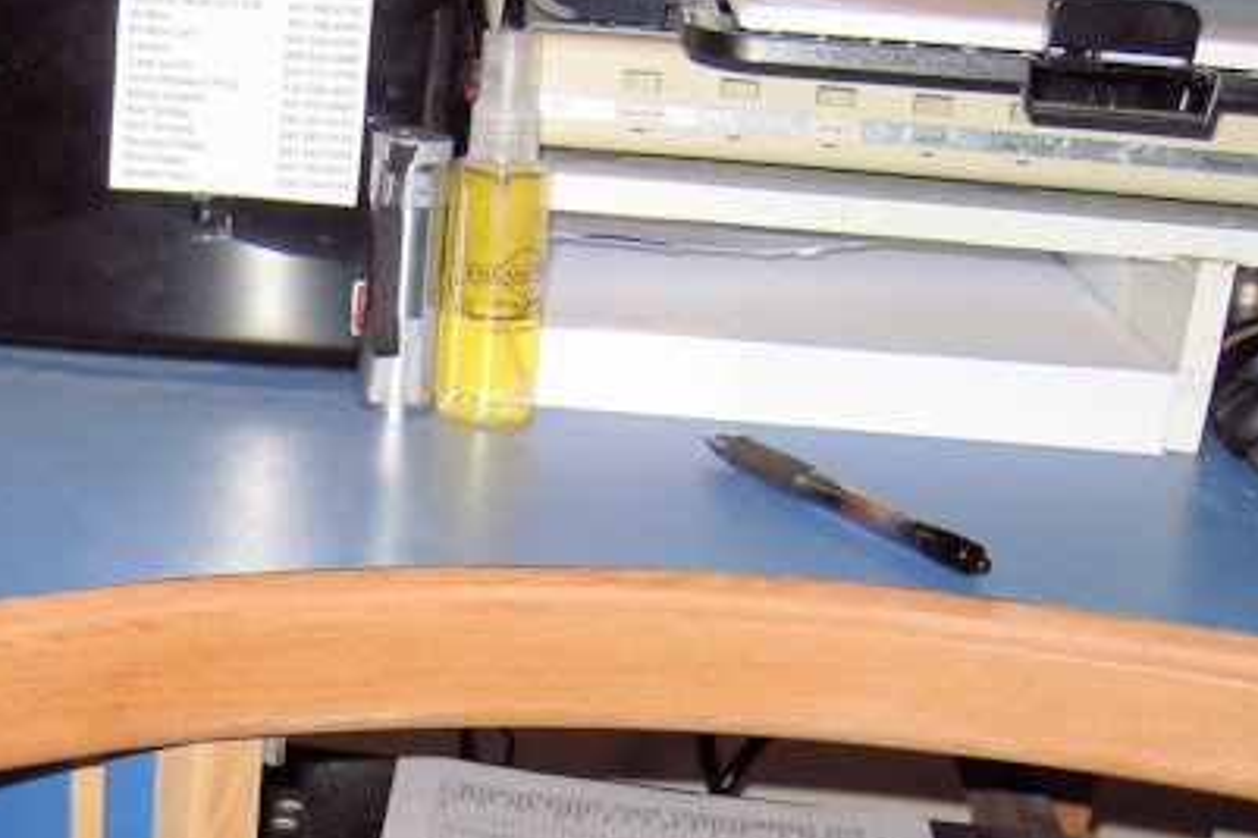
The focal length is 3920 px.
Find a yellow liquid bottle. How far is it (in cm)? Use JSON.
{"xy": [494, 249], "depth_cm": 137.1}
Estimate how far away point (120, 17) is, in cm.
139.8
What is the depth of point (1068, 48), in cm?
136.7
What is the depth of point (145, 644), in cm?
120.5
